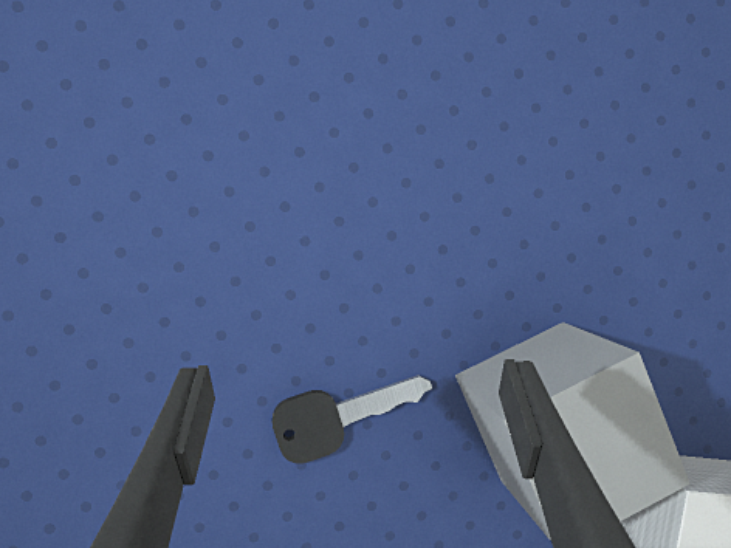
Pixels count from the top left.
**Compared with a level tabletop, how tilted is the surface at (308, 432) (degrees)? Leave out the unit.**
0

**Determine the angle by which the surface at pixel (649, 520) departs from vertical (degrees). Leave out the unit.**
0

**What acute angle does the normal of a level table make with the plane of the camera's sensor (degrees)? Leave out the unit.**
79

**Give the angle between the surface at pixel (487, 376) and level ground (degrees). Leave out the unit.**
90

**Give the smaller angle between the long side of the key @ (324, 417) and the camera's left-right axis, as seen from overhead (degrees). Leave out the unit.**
17

